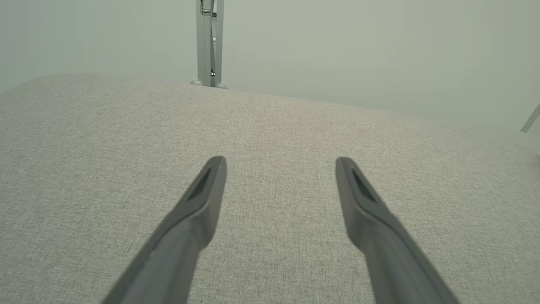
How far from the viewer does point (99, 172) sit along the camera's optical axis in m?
0.25

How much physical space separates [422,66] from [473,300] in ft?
2.04

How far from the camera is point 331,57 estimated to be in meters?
0.68

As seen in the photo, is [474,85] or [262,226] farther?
[474,85]

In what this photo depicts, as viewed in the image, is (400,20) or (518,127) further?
(518,127)

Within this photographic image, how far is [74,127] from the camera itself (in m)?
0.30

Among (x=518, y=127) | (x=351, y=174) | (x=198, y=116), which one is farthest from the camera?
(x=518, y=127)

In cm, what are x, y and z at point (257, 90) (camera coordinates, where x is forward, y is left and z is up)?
(74.7, 3.3, 16.8)

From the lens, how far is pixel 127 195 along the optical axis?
0.765 feet

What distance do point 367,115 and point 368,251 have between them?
0.39m

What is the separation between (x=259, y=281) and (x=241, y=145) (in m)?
0.15

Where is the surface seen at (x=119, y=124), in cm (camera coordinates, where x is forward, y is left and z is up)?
(31.6, 17.6, 3.2)

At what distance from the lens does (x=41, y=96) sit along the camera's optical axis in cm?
36.1

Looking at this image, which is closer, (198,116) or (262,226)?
(262,226)

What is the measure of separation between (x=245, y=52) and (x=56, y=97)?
0.44m

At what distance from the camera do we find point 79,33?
0.68 meters

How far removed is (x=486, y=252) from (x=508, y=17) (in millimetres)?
646

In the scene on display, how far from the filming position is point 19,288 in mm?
171

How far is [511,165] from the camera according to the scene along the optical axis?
0.35 metres

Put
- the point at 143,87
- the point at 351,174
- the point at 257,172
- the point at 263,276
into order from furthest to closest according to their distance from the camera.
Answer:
the point at 143,87
the point at 257,172
the point at 263,276
the point at 351,174

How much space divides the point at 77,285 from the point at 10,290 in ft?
0.14

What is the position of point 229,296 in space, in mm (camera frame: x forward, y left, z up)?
(183, 27, -98)

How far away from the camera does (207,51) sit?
685 millimetres
